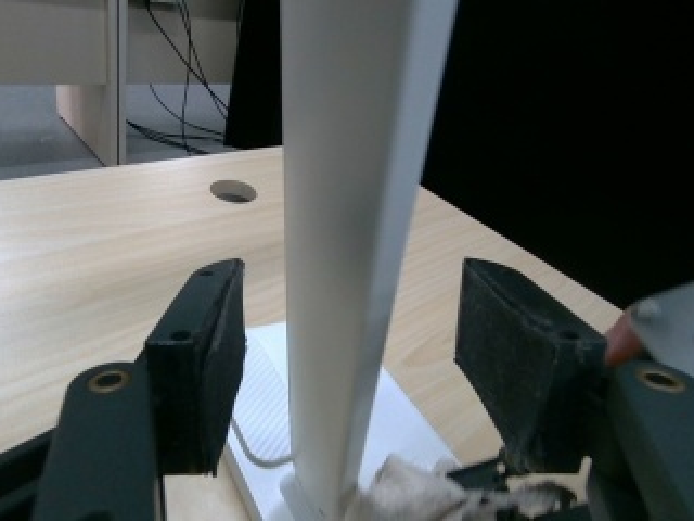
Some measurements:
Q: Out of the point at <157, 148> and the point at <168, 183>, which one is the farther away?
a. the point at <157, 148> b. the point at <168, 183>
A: a. the point at <157, 148>
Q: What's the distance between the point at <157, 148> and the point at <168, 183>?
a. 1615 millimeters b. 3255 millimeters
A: a. 1615 millimeters
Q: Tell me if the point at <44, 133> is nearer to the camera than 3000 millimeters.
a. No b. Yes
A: b. Yes
